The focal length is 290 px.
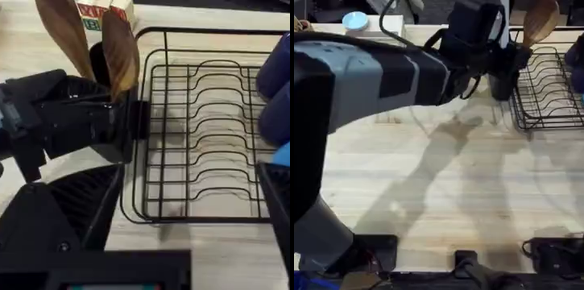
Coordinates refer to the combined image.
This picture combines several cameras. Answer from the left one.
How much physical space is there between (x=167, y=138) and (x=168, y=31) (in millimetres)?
172

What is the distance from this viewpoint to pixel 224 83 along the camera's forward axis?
52.0 cm

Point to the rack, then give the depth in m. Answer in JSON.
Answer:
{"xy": [199, 121], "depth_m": 0.500}

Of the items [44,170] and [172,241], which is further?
[44,170]

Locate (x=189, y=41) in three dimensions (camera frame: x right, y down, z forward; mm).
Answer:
(86, -201, 561)

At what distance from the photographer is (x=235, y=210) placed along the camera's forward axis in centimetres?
44.1

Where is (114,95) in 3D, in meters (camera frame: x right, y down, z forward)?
(-0.032, -0.053, 0.322)

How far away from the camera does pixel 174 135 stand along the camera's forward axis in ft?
1.62

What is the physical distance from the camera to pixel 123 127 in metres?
0.39

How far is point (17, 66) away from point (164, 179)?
0.35 meters

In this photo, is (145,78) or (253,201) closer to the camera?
(253,201)

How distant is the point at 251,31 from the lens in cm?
44.1

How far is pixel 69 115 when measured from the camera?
0.29 metres

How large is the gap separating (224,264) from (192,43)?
395 mm

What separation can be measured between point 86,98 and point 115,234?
22.9 centimetres

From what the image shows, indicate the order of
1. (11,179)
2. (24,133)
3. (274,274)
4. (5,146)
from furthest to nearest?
1. (11,179)
2. (274,274)
3. (5,146)
4. (24,133)

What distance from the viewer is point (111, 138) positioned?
0.36m

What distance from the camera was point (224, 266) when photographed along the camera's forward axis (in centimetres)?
41.7
